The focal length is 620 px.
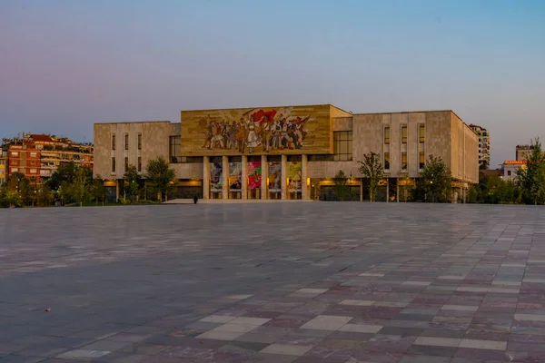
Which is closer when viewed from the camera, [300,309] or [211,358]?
[211,358]

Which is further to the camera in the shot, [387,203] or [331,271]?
[387,203]

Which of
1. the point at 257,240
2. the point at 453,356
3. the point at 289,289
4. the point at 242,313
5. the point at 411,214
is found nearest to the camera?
the point at 453,356

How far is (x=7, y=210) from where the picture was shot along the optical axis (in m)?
49.2

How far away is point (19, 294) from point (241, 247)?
25.8 ft

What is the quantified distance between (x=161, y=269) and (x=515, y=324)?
713 centimetres

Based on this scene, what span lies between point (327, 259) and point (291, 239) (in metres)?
5.40

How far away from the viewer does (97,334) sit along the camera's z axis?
21.5 ft

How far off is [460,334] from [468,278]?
429 cm

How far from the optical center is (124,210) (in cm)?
4912

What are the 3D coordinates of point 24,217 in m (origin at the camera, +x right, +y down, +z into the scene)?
(-14.58, 2.11, 36.25)

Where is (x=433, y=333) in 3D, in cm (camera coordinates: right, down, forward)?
(167, 157, 638)

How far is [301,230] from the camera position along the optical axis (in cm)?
2250

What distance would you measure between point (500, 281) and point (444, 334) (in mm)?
4131

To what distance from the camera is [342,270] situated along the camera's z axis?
1153cm

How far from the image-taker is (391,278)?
10508 mm

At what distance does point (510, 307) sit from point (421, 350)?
8.75 feet

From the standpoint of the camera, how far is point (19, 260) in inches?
529

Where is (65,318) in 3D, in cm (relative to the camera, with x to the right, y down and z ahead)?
(-246, 164, 736)

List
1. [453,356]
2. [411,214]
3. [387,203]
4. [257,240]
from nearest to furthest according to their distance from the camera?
[453,356] → [257,240] → [411,214] → [387,203]

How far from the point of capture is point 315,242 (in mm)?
17547

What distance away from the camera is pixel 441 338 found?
6.18m

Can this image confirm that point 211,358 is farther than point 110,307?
No
